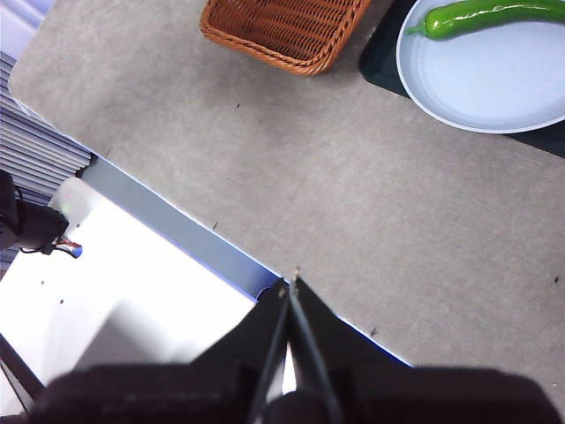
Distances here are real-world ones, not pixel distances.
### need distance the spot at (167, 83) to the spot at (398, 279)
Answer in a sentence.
The spot at (398, 279) lies at a distance from the spot at (167, 83) of about 41.6 cm.

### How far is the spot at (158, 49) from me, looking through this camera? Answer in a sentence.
Measured from the camera, the spot at (158, 49) is 59.3 cm away.

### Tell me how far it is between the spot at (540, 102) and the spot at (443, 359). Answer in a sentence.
The distance of the spot at (540, 102) from the spot at (443, 359) is about 25.1 cm.

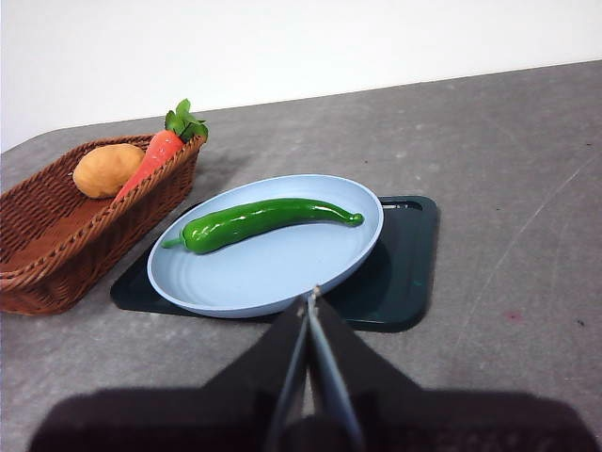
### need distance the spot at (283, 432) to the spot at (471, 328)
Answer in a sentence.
The spot at (471, 328) lies at a distance from the spot at (283, 432) of about 21.1 cm.

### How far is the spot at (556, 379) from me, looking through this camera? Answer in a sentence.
Measured from the camera, the spot at (556, 379) is 22.7 cm away.

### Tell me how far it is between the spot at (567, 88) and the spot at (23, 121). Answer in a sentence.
The distance of the spot at (567, 88) from the spot at (23, 121) is about 105.3 cm.

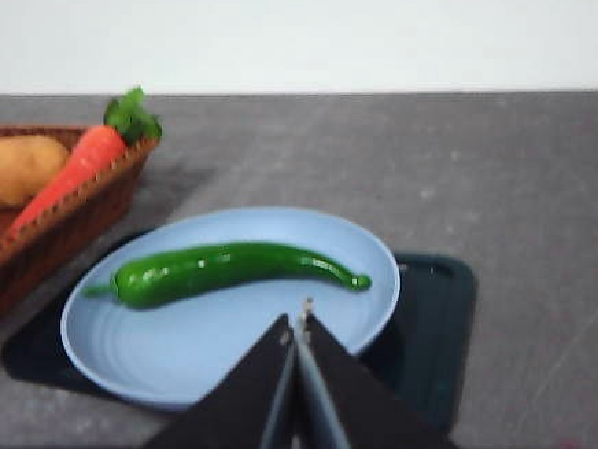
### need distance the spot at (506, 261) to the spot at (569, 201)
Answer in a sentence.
The spot at (569, 201) lies at a distance from the spot at (506, 261) of about 10.3 cm.

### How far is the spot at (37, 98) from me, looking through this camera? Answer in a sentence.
Measured from the camera, the spot at (37, 98) is 90.2 cm away.

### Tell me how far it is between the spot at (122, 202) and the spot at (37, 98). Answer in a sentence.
The distance of the spot at (122, 202) from the spot at (37, 98) is about 47.8 cm.

